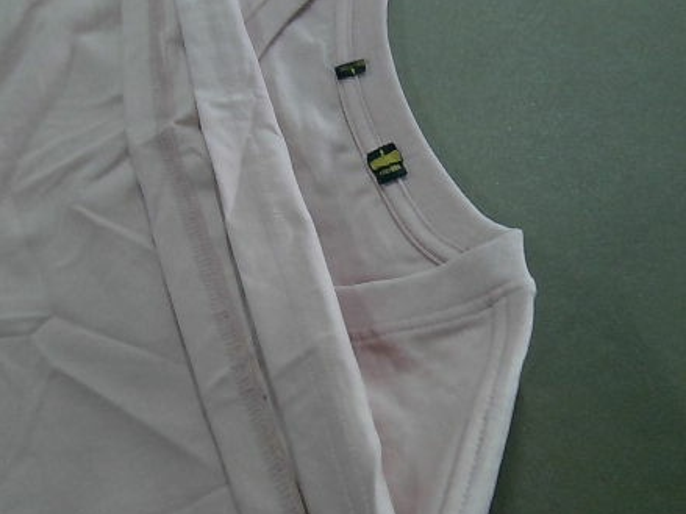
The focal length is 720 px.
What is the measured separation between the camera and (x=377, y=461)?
7.90 inches

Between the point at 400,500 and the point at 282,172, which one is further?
the point at 282,172

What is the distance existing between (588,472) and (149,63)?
0.24m

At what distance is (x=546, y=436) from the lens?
226 mm

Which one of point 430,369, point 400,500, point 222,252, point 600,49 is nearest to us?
point 400,500

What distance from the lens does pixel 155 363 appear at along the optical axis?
25.7cm

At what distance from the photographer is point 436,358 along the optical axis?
9.36 inches

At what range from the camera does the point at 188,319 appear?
256mm

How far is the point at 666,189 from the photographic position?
0.834ft

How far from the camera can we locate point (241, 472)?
0.742ft

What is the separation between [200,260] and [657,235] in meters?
0.16

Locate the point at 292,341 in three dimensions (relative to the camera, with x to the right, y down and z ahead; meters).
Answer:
(-0.016, 0.027, 0.230)

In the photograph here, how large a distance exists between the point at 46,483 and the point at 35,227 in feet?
0.34

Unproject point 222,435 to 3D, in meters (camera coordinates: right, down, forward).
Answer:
(-0.039, 0.058, 0.235)

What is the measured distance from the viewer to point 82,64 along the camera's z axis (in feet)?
1.07

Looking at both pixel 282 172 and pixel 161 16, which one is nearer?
pixel 282 172

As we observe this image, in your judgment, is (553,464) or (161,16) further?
(161,16)

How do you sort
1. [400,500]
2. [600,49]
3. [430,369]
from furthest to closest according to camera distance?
[600,49] → [430,369] → [400,500]

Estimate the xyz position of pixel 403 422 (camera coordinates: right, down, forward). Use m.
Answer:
(0.019, 0.053, 0.228)

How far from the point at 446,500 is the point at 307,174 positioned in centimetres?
13.5

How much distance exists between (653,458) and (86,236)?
0.716 feet

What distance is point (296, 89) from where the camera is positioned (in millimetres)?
299

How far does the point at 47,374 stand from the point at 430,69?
18.7 cm
